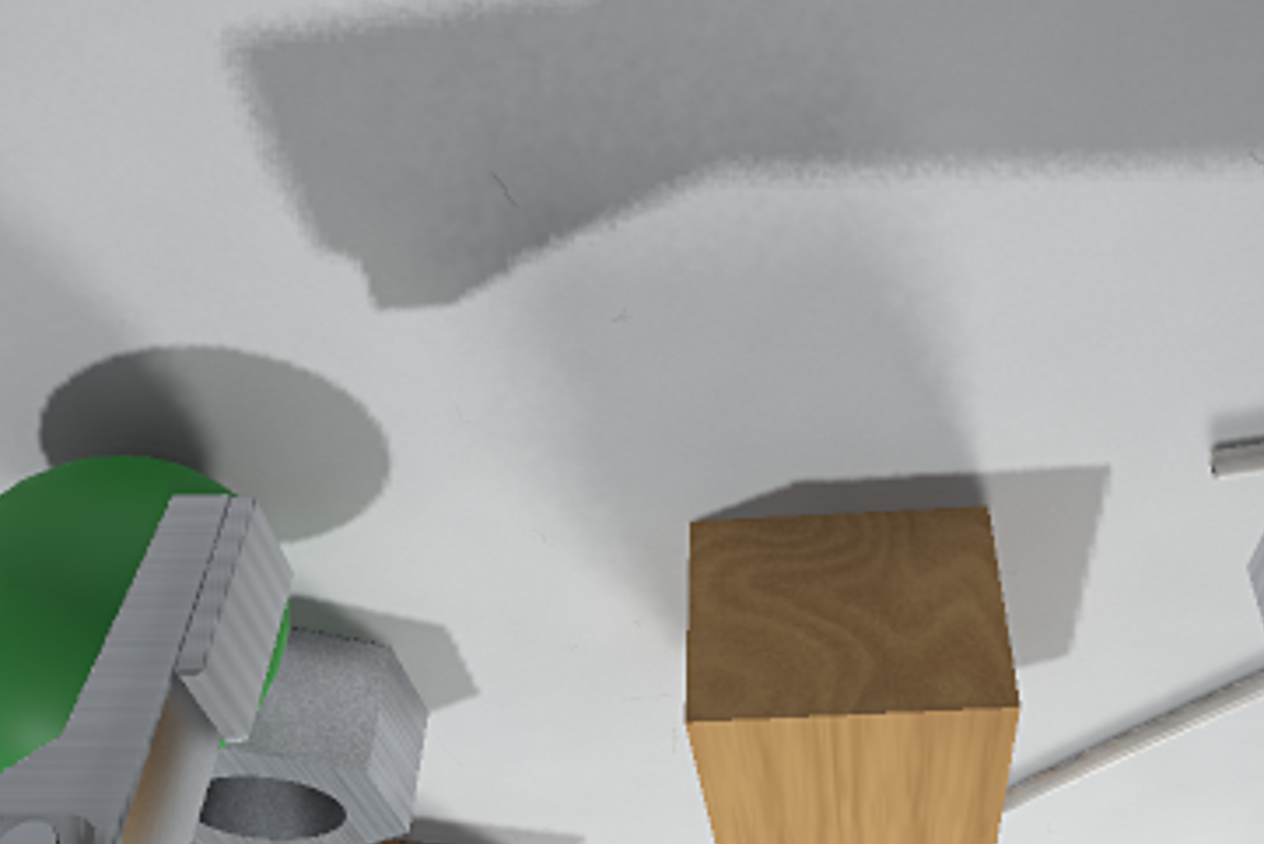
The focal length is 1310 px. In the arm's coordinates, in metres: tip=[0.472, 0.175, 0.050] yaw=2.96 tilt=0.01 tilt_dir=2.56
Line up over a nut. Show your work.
Nut: pixel (327, 740)
Spot straight below the gripper: (763, 315)
Offset right in the picture ≈ -0.064 m
Offset up in the picture ≈ -0.071 m
Picture right, in the arm's axes = (cos(yaw), sin(yaw)) = (cos(2.96), sin(2.96)) = (-0.984, 0.181)
Picture up, in the arm's axes = (-sin(yaw), cos(yaw)) = (-0.181, -0.984)
Move = offset right × picture right + offset up × picture up = -0.064 × (-0.984, 0.181) + (-0.071) × (-0.181, -0.984) = (0.076, 0.058) m
New position = tip + move = (0.472, 0.175) + (0.076, 0.058) = (0.548, 0.233) m
Distance to move = √(0.076² + 0.058²) = 0.096 m
Lined up already (within 0.02 m)? 0.096 ≥ 0.02, so no
